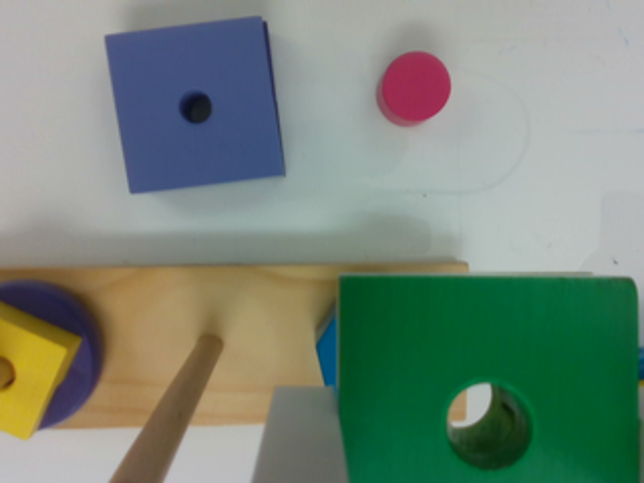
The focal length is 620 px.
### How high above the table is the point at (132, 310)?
18 mm

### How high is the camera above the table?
345 mm

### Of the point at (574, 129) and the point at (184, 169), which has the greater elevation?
the point at (184, 169)

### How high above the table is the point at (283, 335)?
18 mm

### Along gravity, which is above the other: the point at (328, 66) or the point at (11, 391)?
the point at (11, 391)

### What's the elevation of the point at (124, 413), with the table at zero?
17 mm

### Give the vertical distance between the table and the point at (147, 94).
28 mm

